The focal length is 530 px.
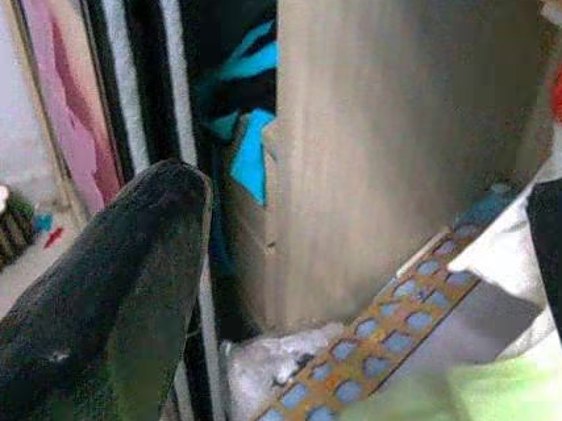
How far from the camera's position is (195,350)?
0.580 meters

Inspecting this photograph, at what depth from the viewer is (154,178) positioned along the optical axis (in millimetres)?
88

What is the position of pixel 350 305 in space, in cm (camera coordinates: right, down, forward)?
(8.9, 12.0, 68.6)

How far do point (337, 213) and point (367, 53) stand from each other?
0.180 metres

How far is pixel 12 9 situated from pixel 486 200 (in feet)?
3.134

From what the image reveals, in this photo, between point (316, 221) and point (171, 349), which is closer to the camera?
point (171, 349)

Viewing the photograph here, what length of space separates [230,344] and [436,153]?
12.21 inches

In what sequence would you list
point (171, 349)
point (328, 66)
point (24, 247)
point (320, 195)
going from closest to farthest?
point (171, 349), point (328, 66), point (320, 195), point (24, 247)

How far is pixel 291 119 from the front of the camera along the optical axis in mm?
472

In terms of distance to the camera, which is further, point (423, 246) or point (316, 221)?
point (423, 246)

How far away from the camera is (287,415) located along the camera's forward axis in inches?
22.44

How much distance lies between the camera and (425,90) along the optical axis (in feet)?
1.740

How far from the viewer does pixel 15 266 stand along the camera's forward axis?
1203mm

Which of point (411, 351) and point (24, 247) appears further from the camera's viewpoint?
point (24, 247)

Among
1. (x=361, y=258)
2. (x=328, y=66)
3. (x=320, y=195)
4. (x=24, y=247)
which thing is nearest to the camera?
(x=328, y=66)

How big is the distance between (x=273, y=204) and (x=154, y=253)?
19.13 inches

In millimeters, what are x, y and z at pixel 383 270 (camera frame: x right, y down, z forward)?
(130, 76, 680)

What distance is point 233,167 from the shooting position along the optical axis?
0.567 meters

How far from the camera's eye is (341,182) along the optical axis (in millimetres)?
547

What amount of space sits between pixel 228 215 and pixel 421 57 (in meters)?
0.309

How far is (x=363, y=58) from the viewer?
1.532 feet

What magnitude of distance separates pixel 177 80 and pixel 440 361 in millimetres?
371

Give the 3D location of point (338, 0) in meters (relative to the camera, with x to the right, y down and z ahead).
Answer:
(0.047, -0.169, 0.420)
